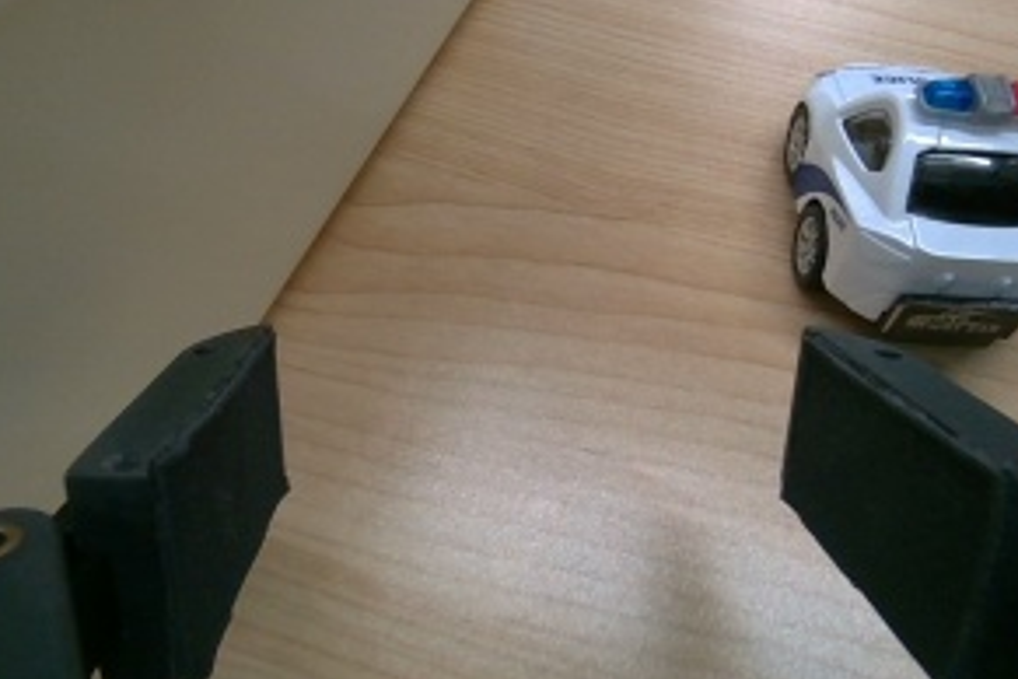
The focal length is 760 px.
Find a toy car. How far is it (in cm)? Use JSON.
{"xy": [939, 236], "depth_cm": 12.4}
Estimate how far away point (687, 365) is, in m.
0.14
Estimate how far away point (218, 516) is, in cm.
7.3
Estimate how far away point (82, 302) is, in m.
0.10
